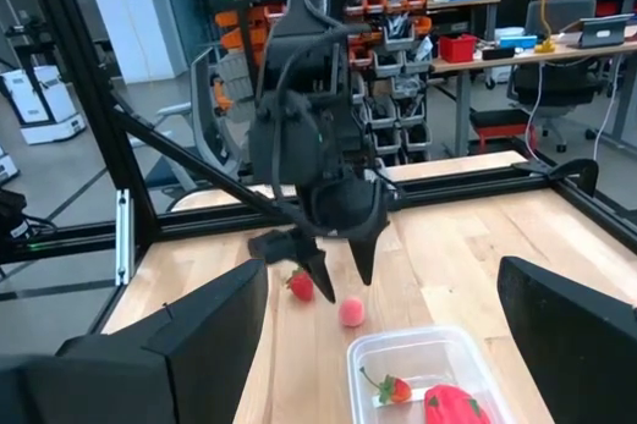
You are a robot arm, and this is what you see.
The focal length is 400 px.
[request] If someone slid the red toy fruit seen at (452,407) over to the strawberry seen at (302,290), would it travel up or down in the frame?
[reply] Up
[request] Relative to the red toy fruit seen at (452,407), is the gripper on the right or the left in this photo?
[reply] Left
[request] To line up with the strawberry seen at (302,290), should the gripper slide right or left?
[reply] Left
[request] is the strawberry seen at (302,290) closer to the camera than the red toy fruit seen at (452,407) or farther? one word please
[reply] Farther
